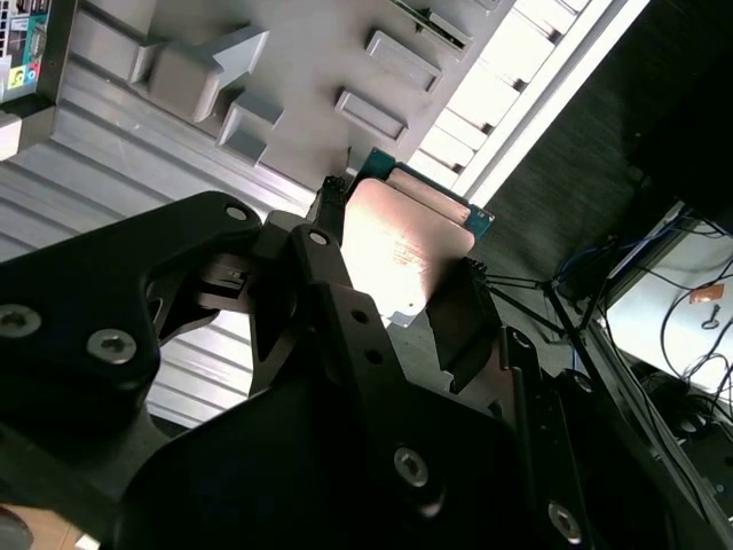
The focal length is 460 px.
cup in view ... NO
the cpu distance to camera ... 14.4 cm
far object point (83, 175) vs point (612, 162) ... Point (612, 162)
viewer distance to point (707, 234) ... 118.9 cm
